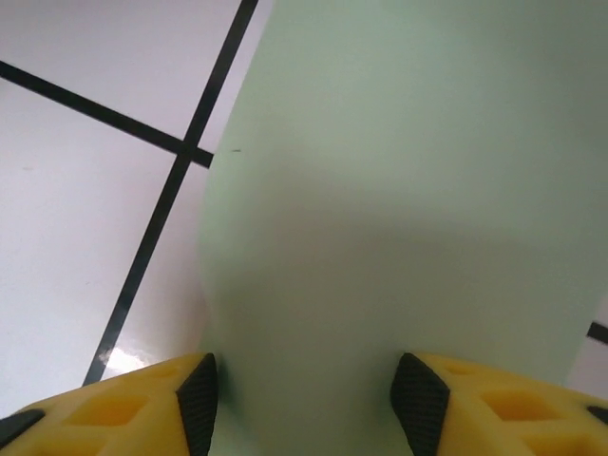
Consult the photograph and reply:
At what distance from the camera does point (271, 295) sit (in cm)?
8.7

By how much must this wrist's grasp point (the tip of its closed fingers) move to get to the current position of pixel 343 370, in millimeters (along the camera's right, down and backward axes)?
(7, -2, 6)

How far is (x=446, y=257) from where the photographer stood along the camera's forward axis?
8.5 cm

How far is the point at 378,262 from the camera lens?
0.281 ft

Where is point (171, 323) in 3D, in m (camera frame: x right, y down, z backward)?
(-0.031, 0.022, -0.088)

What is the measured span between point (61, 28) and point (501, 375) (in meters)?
0.12

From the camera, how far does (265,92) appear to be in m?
0.08

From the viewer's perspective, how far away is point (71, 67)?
0.09 m

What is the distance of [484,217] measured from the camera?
0.274 ft

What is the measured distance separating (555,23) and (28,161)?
0.12 metres

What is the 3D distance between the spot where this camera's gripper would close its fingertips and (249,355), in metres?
0.02

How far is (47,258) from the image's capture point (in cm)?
8.9

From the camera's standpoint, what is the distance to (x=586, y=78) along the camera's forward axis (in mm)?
80

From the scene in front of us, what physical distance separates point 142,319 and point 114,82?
0.183 feet

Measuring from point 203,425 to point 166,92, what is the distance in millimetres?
75

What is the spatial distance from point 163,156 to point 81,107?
0.076ft

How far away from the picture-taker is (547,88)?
8.1cm

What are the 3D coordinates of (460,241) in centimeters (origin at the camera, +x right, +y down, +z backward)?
(3.5, 0.2, -8.4)

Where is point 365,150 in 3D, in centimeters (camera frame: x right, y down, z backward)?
(1.4, -1.8, -8.4)

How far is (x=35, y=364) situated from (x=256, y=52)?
0.299ft

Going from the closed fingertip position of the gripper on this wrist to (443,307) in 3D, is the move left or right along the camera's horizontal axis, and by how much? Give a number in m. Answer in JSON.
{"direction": "right", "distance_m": 0.030}
